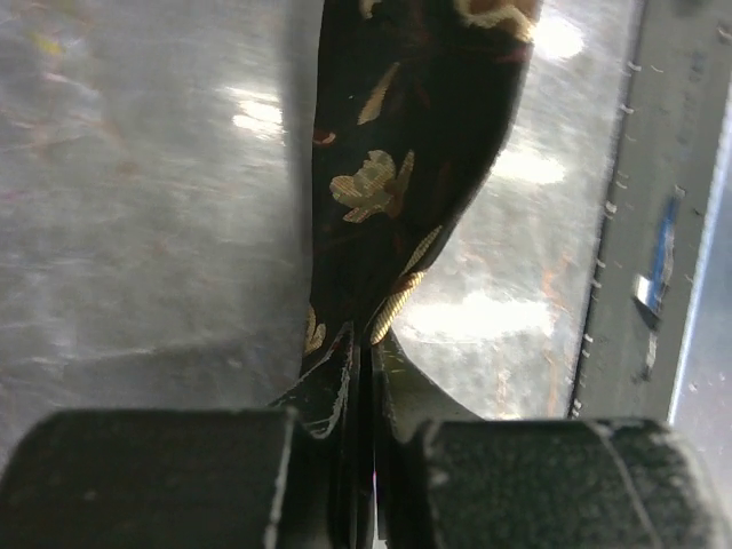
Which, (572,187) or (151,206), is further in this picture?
(572,187)

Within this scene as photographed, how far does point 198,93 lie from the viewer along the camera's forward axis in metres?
0.13

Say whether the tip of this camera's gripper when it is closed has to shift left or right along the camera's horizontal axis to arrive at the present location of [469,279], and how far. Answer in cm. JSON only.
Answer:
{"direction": "right", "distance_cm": 4.5}

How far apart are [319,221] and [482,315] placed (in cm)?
10.2

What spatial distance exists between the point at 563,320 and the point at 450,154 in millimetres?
166

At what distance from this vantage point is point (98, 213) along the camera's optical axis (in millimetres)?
124

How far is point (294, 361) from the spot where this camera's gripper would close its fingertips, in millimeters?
33

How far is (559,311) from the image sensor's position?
0.798 ft

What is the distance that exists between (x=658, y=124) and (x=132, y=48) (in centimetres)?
27.4

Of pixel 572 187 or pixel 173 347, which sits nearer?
pixel 173 347

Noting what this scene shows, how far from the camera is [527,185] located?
0.21 meters

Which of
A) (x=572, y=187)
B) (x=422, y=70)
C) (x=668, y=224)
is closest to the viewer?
(x=422, y=70)

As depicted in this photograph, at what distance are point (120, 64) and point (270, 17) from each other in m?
0.05

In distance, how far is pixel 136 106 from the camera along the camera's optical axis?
0.407 ft

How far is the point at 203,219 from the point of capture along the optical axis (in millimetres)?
139

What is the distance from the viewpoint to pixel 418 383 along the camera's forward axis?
92 millimetres

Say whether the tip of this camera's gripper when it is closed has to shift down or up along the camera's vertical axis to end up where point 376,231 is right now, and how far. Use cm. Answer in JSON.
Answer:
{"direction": "up", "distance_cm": 3.1}

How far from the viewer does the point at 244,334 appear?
0.15 metres

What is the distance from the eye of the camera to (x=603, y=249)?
0.26 metres

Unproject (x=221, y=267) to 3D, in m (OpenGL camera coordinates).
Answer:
(-0.049, 0.003, -0.144)

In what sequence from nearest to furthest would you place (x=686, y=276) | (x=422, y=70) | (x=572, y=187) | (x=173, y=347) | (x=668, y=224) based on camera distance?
(x=422, y=70)
(x=173, y=347)
(x=572, y=187)
(x=668, y=224)
(x=686, y=276)

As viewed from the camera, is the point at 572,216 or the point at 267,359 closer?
the point at 267,359

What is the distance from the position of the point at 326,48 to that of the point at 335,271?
0.223 feet

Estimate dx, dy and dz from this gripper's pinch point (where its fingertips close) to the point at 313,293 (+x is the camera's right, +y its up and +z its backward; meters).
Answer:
(-0.018, 0.013, -0.005)

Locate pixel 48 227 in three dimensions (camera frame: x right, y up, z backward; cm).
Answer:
(-8.6, 1.3, -11.8)

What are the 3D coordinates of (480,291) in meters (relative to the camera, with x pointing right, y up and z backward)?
(0.050, -0.007, -0.208)
